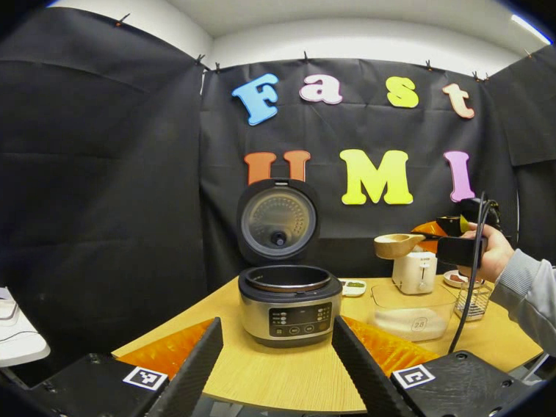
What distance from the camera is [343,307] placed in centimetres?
61.9

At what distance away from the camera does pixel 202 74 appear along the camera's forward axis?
1123 millimetres

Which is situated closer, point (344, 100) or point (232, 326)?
point (232, 326)

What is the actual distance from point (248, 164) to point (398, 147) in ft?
2.488

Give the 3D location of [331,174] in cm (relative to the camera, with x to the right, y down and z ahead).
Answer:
(25.0, -18.4, 106.6)

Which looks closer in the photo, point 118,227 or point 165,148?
point 118,227

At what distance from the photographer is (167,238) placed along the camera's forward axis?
93.5 centimetres

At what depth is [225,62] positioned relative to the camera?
1.216 meters

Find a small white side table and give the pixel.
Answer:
(9,338)

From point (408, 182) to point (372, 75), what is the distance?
2.391ft

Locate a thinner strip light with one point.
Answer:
(530, 27)

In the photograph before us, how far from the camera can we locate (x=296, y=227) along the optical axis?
59.7cm

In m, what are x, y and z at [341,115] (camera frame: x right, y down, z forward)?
(0.322, -0.544, 1.080)

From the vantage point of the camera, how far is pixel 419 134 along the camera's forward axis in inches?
39.55

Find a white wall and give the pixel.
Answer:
(344, 37)

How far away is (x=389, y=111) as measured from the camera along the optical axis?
1038 mm

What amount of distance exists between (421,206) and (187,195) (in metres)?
1.124

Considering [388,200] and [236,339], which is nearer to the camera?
[236,339]

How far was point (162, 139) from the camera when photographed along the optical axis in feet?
3.036

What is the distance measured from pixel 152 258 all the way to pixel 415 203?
1220 mm
